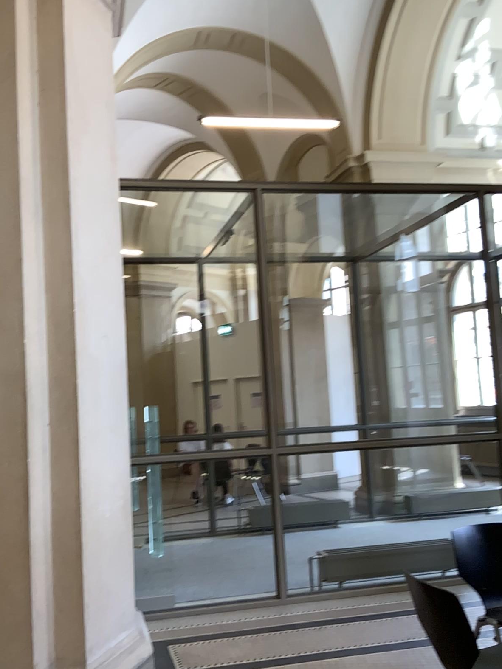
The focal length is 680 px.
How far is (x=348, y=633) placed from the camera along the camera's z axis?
426 centimetres

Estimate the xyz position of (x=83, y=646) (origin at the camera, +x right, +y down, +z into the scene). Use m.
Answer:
(-0.82, 1.53, 3.30)

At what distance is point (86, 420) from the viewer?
11.7 feet

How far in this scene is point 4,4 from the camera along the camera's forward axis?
11.7 feet

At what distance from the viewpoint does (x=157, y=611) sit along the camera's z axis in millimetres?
4732

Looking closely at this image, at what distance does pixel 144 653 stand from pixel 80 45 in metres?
3.42

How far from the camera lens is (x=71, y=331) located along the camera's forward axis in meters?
3.58

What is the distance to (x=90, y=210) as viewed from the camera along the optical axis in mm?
3765

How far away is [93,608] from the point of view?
3.38 metres

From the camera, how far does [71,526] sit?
3.44m

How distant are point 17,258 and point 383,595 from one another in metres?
3.48

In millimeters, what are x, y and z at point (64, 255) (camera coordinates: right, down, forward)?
(-984, -418, 3572)

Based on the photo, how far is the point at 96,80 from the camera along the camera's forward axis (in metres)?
3.91

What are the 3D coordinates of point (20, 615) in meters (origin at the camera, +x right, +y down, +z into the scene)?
(-1.10, 1.34, 3.21)

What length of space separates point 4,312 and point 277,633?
262 cm
